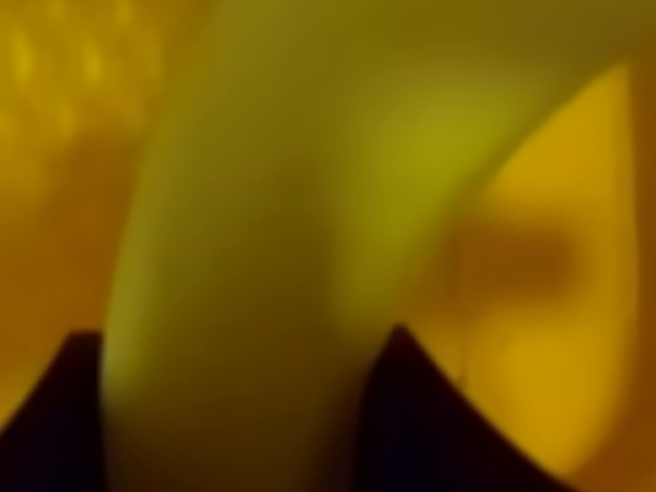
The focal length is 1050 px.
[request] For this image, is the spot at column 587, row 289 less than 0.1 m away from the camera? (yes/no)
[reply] no
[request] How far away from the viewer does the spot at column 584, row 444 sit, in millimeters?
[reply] 266 mm
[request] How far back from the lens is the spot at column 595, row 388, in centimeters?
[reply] 26 cm
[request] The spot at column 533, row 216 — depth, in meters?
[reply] 0.26 m
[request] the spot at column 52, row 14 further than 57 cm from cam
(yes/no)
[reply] no
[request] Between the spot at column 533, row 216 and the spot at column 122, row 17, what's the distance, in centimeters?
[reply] 11 cm
